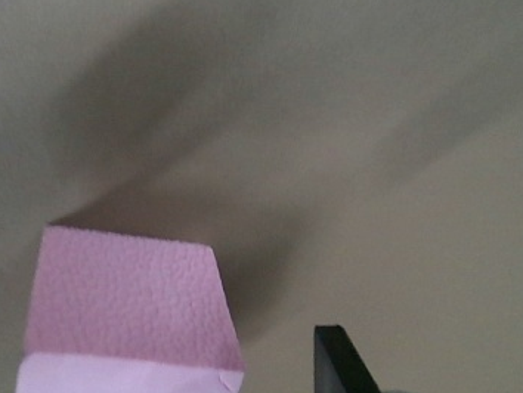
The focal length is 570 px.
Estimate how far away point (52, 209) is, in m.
0.192
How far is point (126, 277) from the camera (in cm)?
17.3
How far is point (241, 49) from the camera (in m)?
0.178
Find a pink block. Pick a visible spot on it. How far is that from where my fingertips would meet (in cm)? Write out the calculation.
Where the fingertips would meet: at (147, 334), depth ≈ 16.4 cm
Pink block: at (130, 374), depth ≈ 14.1 cm
Forward = object depth − fingertip depth = 14.1 − 16.4 = -2.3 cm
Right of the fingertips ≈ -0.3 cm
Down from the fingertips ≈ 0.2 cm
Total distance = √(forward² + right² + down²) = √((-2.3)² + (-0.3)² + 0.2²) = 2.3 cm
